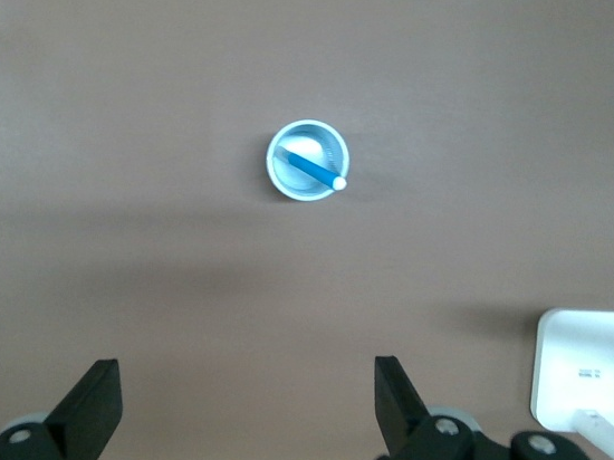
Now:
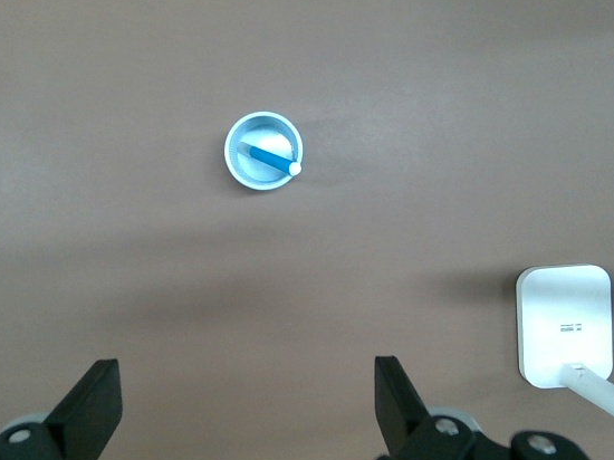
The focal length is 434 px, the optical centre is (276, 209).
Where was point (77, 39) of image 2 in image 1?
[121, 19]
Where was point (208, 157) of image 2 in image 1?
[243, 158]
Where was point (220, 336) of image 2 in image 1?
[232, 341]
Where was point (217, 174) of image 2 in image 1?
[250, 176]
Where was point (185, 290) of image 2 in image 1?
[202, 291]
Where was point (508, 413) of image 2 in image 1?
hidden
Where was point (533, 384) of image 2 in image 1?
[543, 425]
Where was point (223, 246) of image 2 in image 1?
[247, 250]
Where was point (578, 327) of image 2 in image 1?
[597, 374]
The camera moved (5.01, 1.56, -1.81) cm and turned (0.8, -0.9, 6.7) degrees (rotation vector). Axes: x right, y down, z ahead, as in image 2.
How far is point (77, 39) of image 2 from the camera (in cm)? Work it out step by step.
In image 1: (121, 19)
Lens distortion: small
Without the rotation = (121, 19) rotated by (-0.8, 0.9, -6.7) degrees = (109, 46)
Shift in x = 109 - 77 = 32 px
Pixels from centre = 109 - 276 = -167 px
Depth = (focal length × move right - pixels from centre × move ahead) / shift = (434 × 5.01 - (-167) × (-1.81)) / 32 = (2174.34 - 302.27) / 32 = 1872.07 / 32 = 58.5 cm
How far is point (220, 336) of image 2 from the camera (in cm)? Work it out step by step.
In image 1: (232, 341)
Lens distortion: small
Without the rotation = (232, 341) rotated by (-0.8, 0.9, -6.7) degrees = (255, 351)
Shift in x = 255 - 220 = 35 px
Pixels from centre = 255 - 276 = -21 px
Depth = (focal length × move right - pixels from centre × move ahead) / shift = (434 × 5.01 - (-21) × (-1.81)) / 35 = (2174.34 - 38.01) / 35 = 2136.33 / 35 = 61.0 cm
